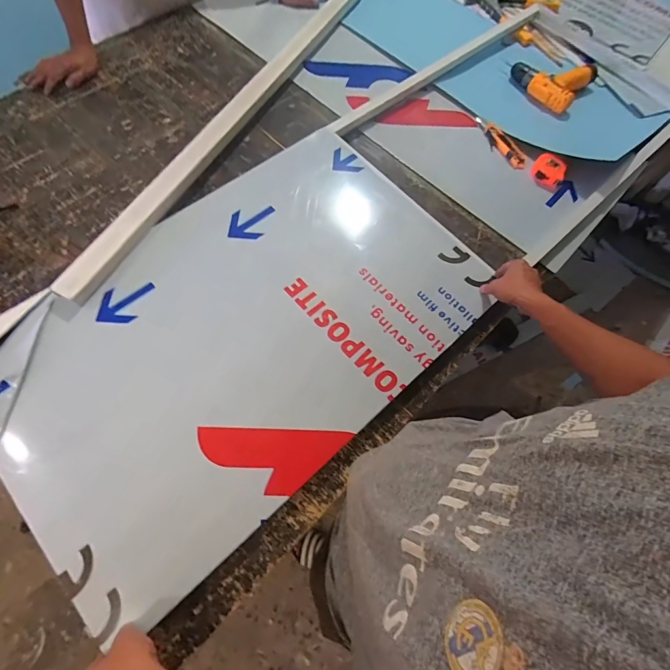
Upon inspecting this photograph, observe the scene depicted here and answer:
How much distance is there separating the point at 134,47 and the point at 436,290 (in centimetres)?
104.3

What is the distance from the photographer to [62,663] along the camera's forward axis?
1193mm

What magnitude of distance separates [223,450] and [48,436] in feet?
0.90

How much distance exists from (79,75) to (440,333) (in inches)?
42.37

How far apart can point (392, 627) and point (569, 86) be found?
1246 millimetres

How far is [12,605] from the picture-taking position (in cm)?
123.2

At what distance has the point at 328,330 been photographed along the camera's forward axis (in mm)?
700

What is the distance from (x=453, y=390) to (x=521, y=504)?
141.2 centimetres

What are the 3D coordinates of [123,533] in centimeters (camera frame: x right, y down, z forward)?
(-31.0, 29.1, 56.0)

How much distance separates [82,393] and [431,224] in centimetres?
73.5

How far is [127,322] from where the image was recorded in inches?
26.60

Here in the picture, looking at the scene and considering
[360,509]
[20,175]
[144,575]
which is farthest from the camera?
[20,175]

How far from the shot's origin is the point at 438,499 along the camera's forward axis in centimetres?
34.5

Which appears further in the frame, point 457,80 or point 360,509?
point 457,80

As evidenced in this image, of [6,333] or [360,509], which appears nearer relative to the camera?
[360,509]

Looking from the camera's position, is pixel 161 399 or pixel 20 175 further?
pixel 20 175

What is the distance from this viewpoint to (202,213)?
75.9cm

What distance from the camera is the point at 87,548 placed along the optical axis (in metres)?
0.54

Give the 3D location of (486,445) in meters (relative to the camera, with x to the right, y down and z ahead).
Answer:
(0.137, 0.100, 0.347)

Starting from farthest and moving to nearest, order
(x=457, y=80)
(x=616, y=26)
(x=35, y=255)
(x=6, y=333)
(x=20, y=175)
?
(x=616, y=26) → (x=457, y=80) → (x=20, y=175) → (x=35, y=255) → (x=6, y=333)

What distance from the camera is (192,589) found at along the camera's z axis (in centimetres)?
54.5

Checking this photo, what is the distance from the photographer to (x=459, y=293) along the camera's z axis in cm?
74.9

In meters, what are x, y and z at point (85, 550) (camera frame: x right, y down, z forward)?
(-0.350, 0.303, 0.539)
